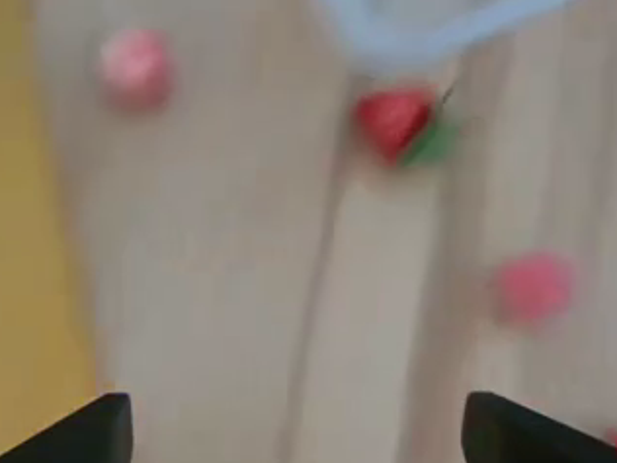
* **the pink round toy fruit near (137, 69) breadth (centimetres):** 3.0
* **width (the red strawberry near (393, 114)) (centimetres):** 3.1
* **the red strawberry near (393, 114) z-depth (centimetres):** 26.9
